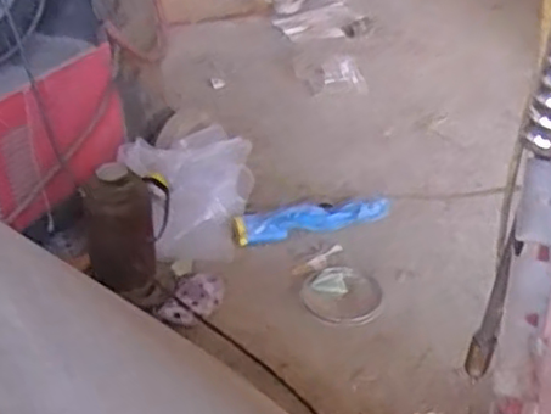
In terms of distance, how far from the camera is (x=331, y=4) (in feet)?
8.667

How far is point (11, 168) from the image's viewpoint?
1363mm

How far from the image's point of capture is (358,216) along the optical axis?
5.159 feet

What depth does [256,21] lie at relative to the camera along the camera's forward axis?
98.47 inches

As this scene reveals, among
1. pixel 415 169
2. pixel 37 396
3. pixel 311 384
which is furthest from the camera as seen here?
pixel 415 169

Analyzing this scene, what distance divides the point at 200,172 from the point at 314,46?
0.981 metres

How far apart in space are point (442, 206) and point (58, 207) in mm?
750

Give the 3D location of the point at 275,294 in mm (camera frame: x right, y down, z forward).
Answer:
(1, 160, 1451)

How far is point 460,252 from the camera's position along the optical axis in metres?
1.475

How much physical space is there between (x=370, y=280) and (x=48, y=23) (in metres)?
0.771

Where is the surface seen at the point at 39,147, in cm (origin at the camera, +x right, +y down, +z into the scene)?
(-39.8, -10.0, 135.9)

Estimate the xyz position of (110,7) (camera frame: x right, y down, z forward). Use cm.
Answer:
(-31.0, -37.4, 151.1)

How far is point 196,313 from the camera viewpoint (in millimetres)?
1377

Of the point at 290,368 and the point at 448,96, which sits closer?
the point at 290,368

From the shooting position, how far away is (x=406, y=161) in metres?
1.802

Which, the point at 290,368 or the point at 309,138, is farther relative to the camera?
the point at 309,138

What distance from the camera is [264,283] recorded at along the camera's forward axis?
146.8 centimetres

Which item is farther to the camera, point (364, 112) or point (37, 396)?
point (364, 112)

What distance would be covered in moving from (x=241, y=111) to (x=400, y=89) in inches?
17.00

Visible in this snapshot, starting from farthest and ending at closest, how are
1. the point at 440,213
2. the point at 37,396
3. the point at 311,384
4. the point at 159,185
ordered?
the point at 440,213
the point at 159,185
the point at 311,384
the point at 37,396

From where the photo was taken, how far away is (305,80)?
2073mm

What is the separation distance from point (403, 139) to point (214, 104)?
50.0cm

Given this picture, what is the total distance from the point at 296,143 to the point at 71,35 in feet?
1.906
